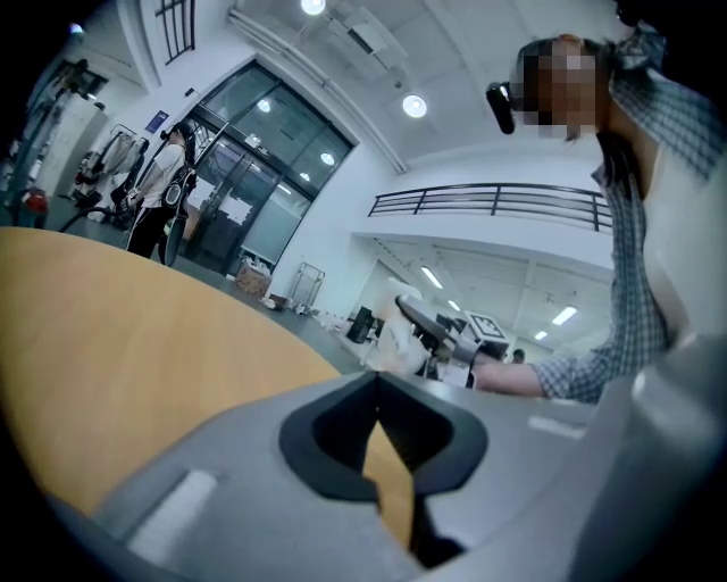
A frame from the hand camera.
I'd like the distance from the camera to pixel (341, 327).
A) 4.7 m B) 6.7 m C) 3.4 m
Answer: A) 4.7 m
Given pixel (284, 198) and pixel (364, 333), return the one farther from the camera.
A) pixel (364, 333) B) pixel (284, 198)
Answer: A) pixel (364, 333)
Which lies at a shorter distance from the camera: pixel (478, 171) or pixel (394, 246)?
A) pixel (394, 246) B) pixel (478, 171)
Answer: B) pixel (478, 171)
